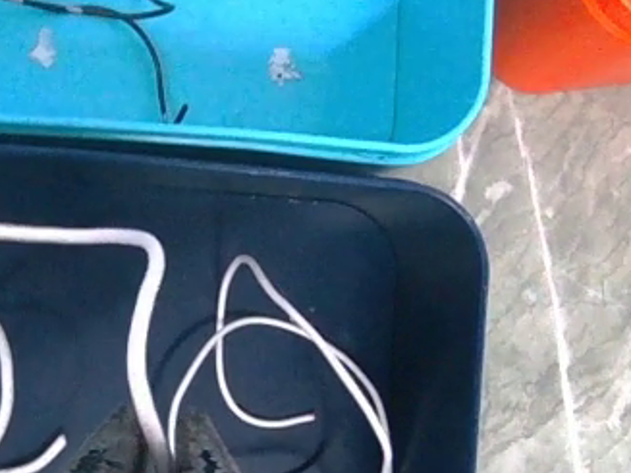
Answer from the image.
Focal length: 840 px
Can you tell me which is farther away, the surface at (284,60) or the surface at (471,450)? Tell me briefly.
The surface at (284,60), I'd say.
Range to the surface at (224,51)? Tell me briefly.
Roughly 24.1 cm.
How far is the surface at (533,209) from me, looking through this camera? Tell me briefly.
27.1 cm or so.
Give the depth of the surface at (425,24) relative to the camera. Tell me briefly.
Depth: 23.7 cm.
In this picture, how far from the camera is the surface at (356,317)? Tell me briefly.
Its depth is about 24.8 cm.
